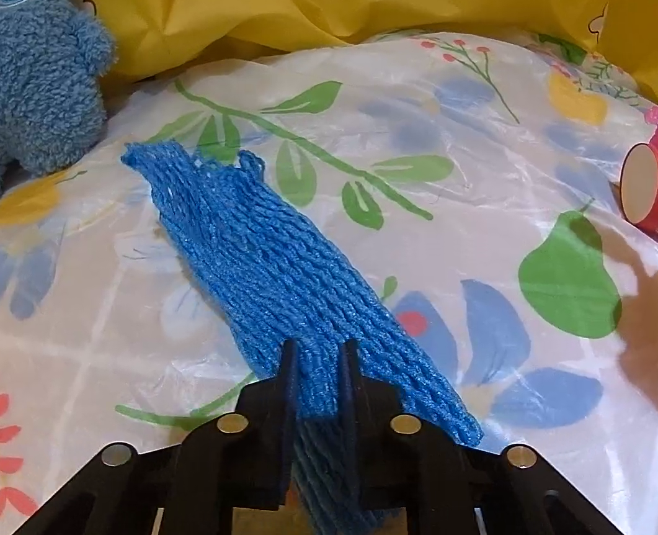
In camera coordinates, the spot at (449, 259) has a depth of 0.163 m.
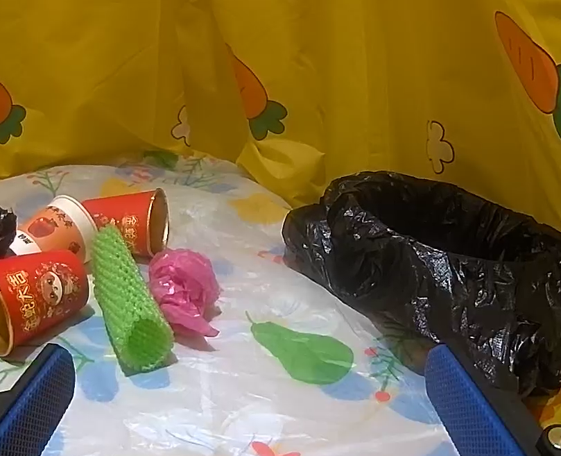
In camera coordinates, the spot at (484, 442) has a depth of 0.073 m.
